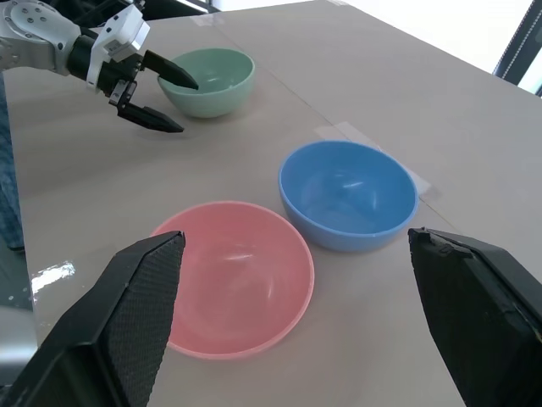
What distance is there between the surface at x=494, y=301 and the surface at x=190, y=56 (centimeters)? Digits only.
50.0

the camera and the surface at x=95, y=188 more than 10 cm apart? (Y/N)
Y

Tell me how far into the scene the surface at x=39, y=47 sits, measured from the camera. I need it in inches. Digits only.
13.8

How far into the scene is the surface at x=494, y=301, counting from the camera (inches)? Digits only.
2.5

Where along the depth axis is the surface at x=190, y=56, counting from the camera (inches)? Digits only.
18.9

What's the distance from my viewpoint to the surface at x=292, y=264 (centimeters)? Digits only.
28.0

